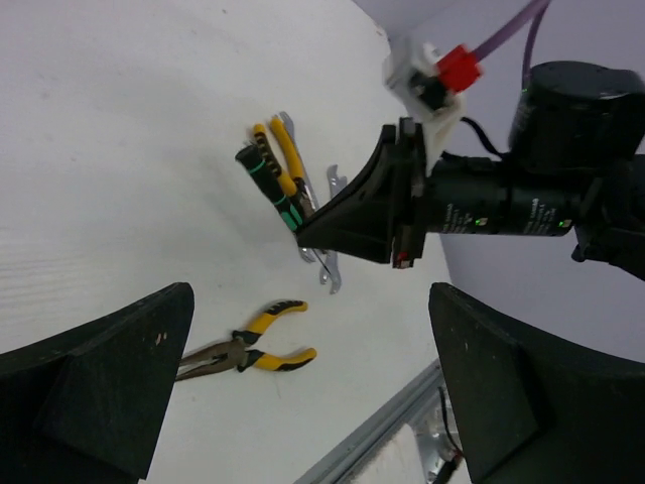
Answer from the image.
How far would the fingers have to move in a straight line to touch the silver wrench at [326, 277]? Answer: 12.4 inches
